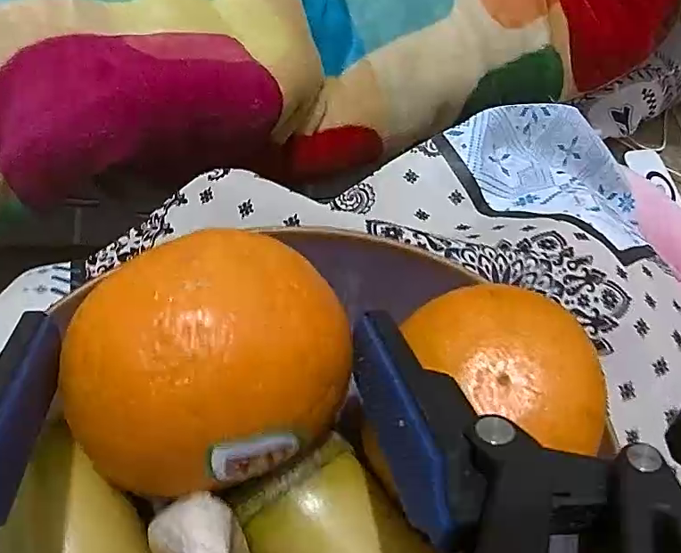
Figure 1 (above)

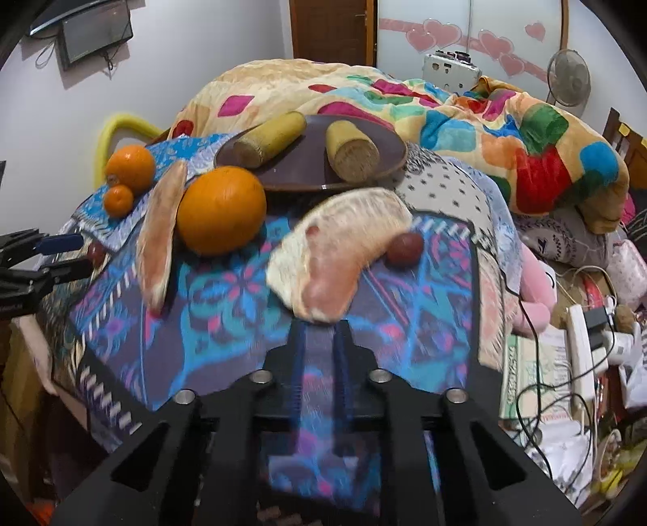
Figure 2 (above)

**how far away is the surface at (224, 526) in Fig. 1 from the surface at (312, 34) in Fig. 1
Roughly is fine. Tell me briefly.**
Approximately 0.29 m.

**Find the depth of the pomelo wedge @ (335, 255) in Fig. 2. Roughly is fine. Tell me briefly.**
Around 0.14 m.

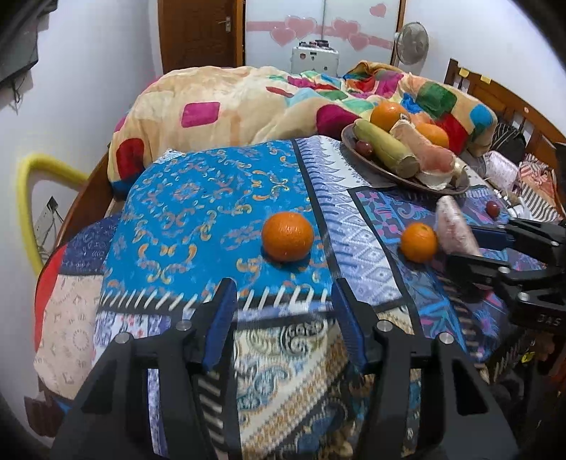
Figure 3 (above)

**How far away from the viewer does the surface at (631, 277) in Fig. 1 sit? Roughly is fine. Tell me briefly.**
It's roughly 0.19 m from the lens.

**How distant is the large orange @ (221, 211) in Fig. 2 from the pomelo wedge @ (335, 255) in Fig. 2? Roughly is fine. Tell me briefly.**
About 0.07 m, straight-line.

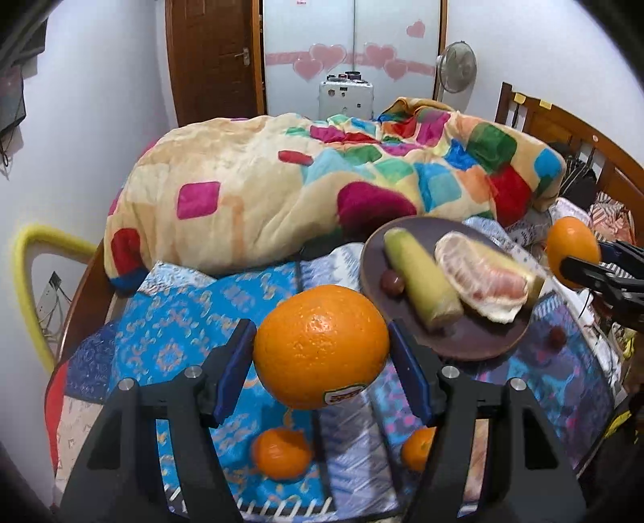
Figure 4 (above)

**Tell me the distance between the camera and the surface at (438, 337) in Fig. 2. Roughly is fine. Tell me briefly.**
About 0.12 m from the camera.

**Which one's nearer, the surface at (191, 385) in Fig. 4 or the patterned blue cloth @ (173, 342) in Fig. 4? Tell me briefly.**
The surface at (191, 385) in Fig. 4, I think.

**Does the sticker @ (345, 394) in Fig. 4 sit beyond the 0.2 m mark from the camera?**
No

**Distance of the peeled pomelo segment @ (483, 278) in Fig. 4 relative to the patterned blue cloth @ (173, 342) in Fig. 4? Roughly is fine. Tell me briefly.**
Estimated: 0.29 m.

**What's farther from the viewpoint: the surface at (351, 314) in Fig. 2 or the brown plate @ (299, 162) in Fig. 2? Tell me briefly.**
The brown plate @ (299, 162) in Fig. 2.

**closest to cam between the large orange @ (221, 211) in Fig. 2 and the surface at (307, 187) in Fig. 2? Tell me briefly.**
It's the large orange @ (221, 211) in Fig. 2.

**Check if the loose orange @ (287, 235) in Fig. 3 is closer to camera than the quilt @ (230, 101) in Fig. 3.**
Yes

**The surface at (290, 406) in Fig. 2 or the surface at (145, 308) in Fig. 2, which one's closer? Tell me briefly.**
I'd say the surface at (290, 406) in Fig. 2.

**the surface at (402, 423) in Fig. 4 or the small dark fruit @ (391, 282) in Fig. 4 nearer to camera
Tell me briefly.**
I'd say the surface at (402, 423) in Fig. 4.

